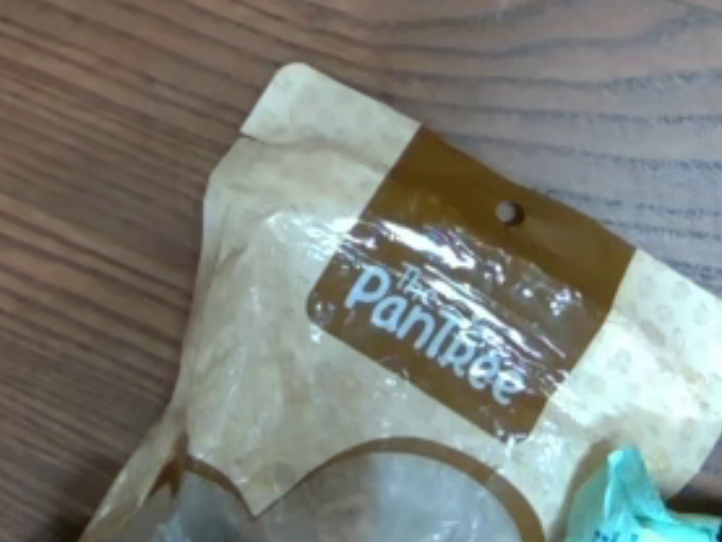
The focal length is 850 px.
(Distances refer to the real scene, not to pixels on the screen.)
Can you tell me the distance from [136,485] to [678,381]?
146 millimetres

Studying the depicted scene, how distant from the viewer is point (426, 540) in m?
0.230

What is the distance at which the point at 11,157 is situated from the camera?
25.4 cm

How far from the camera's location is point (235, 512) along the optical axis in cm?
21.5

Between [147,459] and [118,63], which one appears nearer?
[147,459]

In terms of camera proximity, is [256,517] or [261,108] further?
[261,108]

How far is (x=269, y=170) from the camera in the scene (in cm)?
22.7

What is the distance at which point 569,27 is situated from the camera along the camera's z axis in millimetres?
239

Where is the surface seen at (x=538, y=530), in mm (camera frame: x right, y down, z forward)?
(46, 68, 231)

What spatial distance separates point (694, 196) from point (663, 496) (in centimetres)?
8.2

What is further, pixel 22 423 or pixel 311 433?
pixel 22 423

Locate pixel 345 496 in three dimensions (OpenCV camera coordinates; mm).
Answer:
(-5, 59, 227)

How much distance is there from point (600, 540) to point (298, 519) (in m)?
0.075

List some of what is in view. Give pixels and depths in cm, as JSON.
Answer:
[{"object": "brown pouch", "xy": [467, 306], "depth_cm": 22.7}]

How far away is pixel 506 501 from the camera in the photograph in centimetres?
23.1

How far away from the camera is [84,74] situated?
251mm

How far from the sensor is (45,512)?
25.9cm
